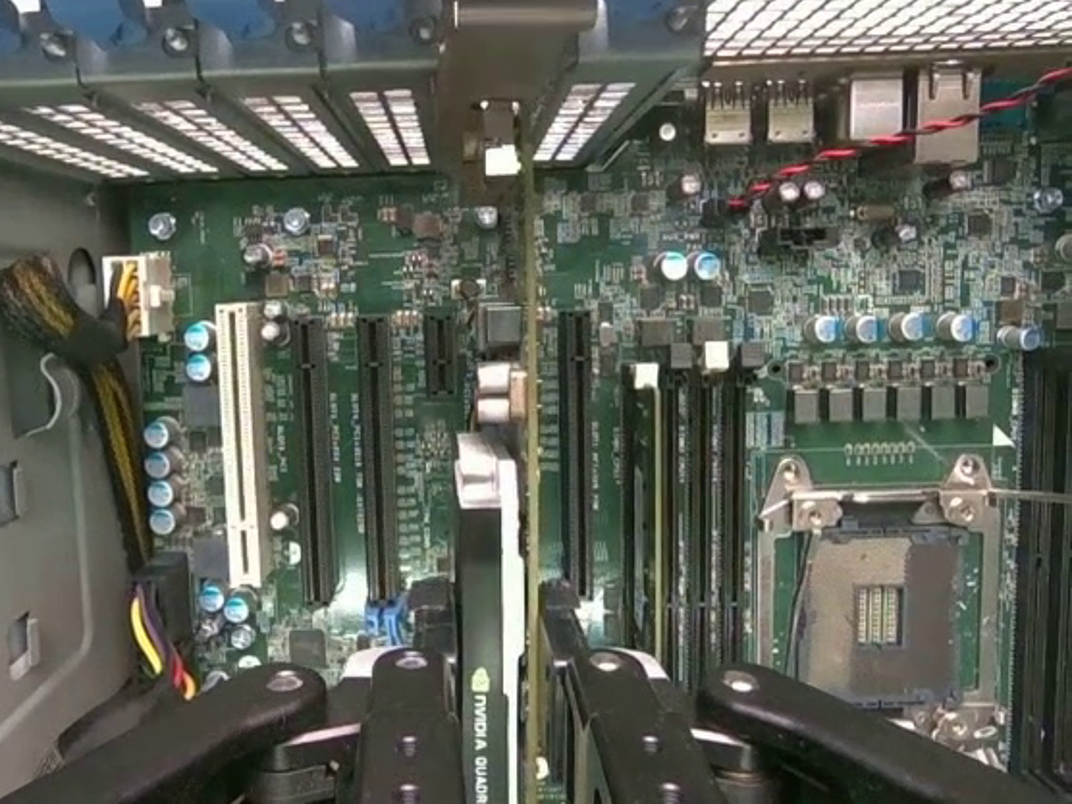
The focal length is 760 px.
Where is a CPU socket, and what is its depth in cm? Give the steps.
Pixel: (880, 592)
Edges: (758, 598), (997, 598)
Size in the image = 997 - 758 = 239 px
Physical size ~ 7.6 cm
Depth = focal length * physical size / size in the image = 760 * 7.6 / 239 = 24.2 cm
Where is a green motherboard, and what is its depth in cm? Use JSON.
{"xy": [359, 265], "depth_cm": 23.5}
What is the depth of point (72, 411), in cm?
19.9
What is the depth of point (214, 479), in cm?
24.1
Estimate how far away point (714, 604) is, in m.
0.24
